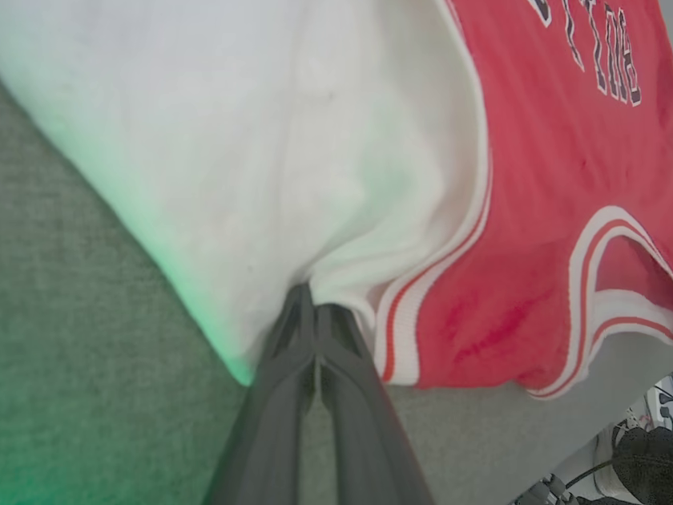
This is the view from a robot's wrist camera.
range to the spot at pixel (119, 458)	73 millimetres.
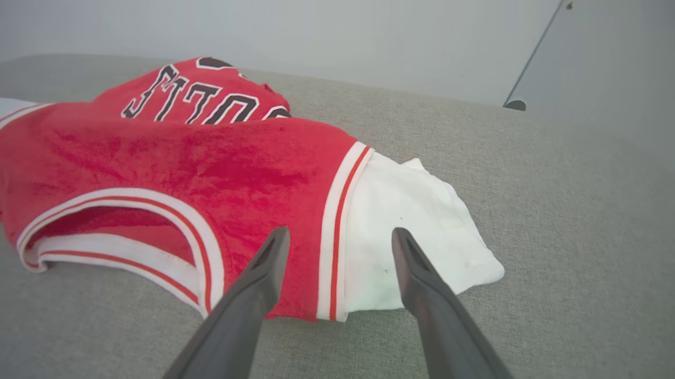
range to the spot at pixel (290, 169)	195 millimetres.
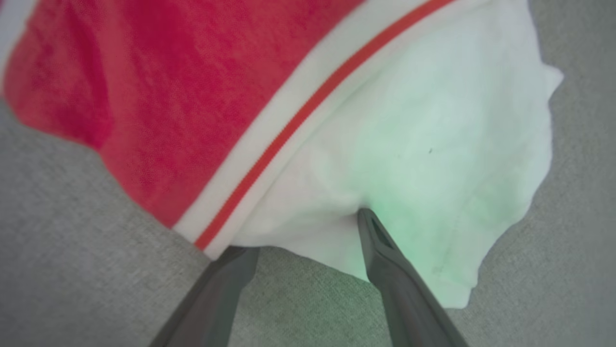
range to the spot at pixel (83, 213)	82 millimetres.
